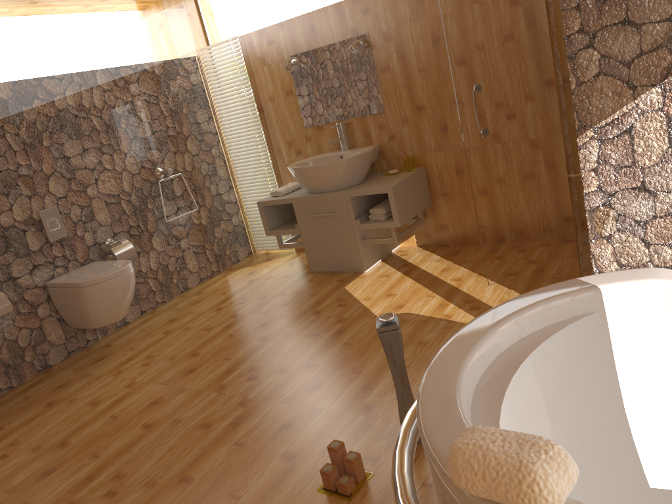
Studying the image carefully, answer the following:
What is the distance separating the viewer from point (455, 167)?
386cm

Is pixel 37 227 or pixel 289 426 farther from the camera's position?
pixel 37 227

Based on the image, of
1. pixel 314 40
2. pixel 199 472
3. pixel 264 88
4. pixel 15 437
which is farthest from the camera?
pixel 264 88

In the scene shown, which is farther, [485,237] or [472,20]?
[485,237]

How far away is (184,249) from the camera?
4505 mm

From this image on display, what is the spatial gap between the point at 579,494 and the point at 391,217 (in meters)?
2.62

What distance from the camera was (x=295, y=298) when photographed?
3.78 meters

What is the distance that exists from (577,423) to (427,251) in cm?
278

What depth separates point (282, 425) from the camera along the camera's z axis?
2.36 metres

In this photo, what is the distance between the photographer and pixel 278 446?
2.23 m

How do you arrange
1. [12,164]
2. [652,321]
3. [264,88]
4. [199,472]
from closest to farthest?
[652,321], [199,472], [12,164], [264,88]

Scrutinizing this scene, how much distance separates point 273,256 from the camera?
4925 millimetres

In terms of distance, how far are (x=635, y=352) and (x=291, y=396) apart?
1.59 meters

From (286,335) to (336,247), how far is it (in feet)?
3.11

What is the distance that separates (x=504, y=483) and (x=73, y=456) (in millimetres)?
2341

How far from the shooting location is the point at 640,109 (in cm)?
207

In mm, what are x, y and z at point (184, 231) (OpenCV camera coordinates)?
(-1178, -155, 4514)

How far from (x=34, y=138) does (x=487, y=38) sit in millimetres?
2729

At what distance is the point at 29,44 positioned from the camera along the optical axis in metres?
3.58

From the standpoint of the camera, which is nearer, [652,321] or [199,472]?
[652,321]

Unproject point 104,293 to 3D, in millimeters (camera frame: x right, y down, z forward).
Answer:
(-1360, 241, 3423)

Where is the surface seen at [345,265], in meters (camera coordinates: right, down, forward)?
(0.07, 0.09, 4.02)

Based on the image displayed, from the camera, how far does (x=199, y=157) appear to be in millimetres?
4670
